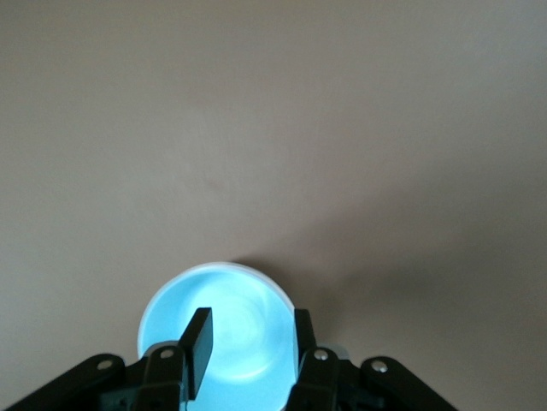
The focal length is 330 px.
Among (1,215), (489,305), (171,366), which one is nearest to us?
(171,366)

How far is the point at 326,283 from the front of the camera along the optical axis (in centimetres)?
28.3

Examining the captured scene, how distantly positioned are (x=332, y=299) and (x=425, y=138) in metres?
0.155

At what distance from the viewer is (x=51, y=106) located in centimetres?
30.0

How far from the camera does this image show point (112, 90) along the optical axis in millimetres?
294

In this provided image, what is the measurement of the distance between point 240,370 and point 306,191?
0.525ft

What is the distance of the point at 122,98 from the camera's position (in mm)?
294

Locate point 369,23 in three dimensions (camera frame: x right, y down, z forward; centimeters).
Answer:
(7.9, -15.3, 27.5)

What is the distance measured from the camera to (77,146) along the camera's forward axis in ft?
0.979

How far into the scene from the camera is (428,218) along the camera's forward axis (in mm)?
274

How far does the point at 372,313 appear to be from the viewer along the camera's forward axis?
280mm

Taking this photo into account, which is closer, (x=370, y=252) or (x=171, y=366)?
(x=171, y=366)

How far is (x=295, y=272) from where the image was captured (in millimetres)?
284

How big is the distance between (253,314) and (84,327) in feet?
0.529

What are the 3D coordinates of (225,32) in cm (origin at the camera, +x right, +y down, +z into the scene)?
(-4.4, -15.1, 28.5)

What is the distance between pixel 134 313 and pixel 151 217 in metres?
0.089

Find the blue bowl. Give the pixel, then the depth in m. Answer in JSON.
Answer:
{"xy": [225, 321], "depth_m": 0.279}

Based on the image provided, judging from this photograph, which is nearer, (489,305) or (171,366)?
(171,366)
